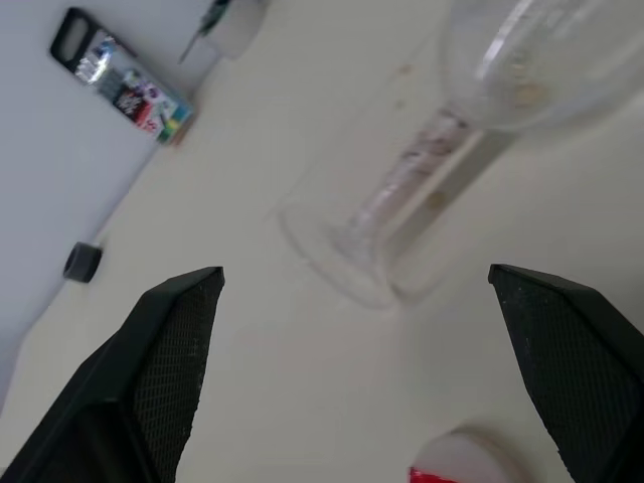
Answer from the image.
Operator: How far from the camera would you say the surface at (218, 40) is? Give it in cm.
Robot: 53 cm.
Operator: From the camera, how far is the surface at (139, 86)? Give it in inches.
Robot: Somewhere near 21 in.
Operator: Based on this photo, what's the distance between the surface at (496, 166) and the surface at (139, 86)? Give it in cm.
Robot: Straight line: 52 cm.
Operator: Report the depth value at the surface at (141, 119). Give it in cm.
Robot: Maybe 56 cm.
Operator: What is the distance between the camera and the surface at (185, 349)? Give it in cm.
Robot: 8 cm or so.
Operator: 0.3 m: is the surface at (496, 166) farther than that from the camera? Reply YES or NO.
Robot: NO
